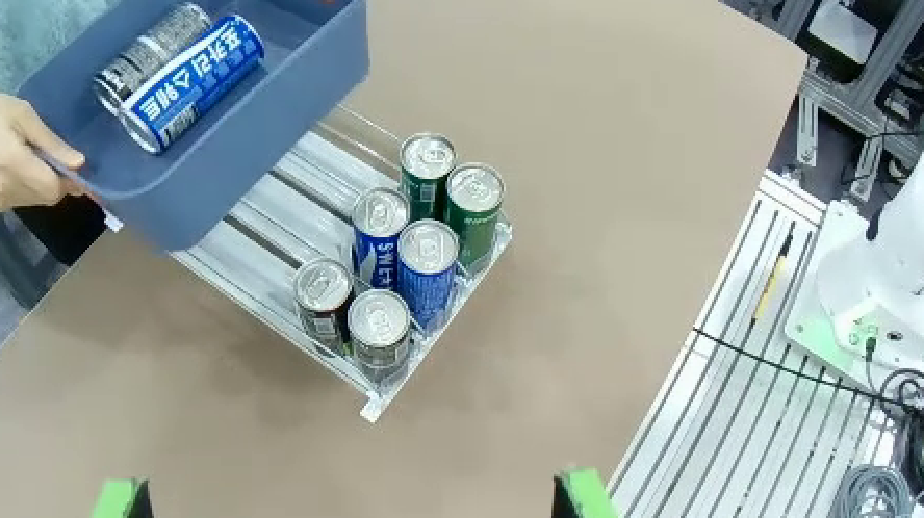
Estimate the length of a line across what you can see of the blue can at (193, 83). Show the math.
Real span ≈ 5.3 cm
Edge pixels: (172, 60), (213, 105)
Apparent span = √((213 − 172)² + (105 − 60)²) = 61 px
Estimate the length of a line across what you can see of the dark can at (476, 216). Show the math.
Real span ≈ 4.5 cm
Edge pixels: (446, 215), (496, 218)
Apparent span = √((496 − 446)² + (218 − 215)²) = 50 px
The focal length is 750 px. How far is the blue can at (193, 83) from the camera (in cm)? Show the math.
Depth = focal length × real span / apparent span = 750 × 5.3 / 61 = 65.2 cm
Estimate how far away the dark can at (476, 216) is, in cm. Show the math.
Depth = focal length × real span / apparent span = 750 × 4.5 / 50 = 67.5 cm
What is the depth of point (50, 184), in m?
0.550
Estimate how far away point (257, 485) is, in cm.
67.9
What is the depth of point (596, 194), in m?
0.806
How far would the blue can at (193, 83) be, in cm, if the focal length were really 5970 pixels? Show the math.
Depth = focal length × real span / apparent span = 5970 × 5.3 / 61 = 518.7 cm
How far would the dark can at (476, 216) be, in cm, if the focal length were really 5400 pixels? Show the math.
Depth = focal length × real span / apparent span = 5400 × 4.5 / 50 = 486.0 cm
